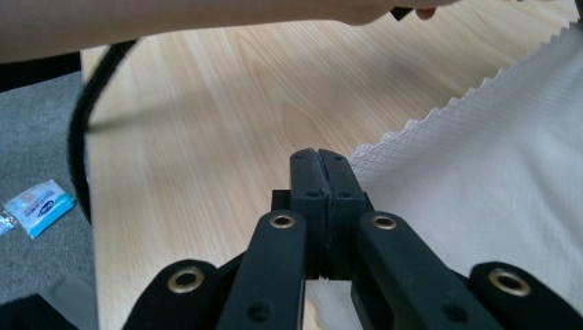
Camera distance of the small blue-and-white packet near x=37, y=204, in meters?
0.915
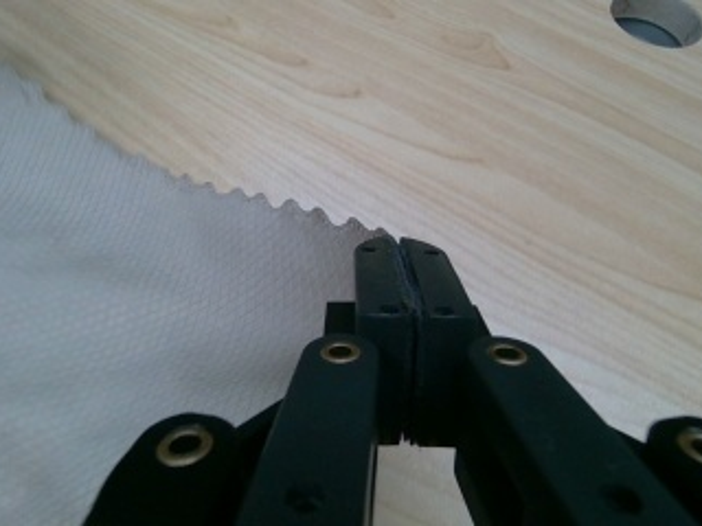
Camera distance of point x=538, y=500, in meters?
0.050
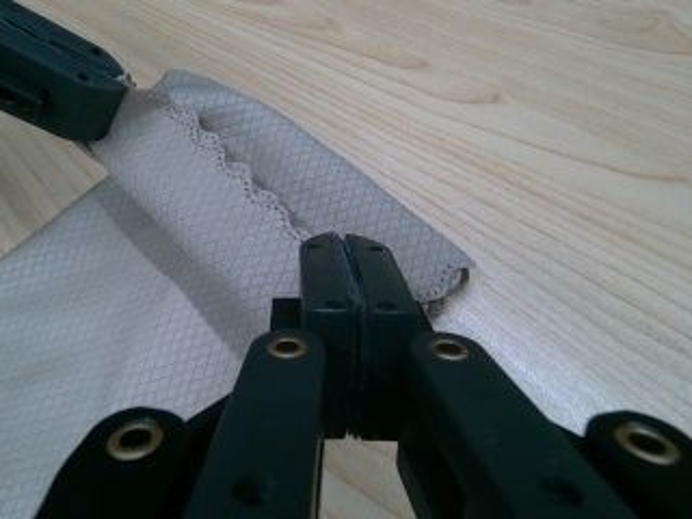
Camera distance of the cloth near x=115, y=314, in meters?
0.137
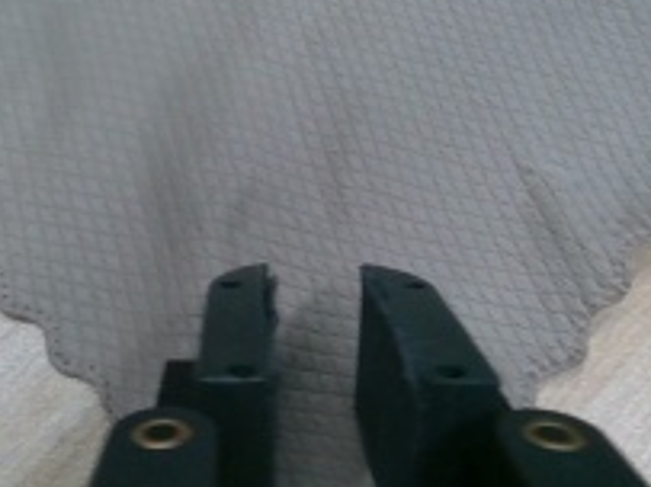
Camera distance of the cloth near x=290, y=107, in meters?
0.131
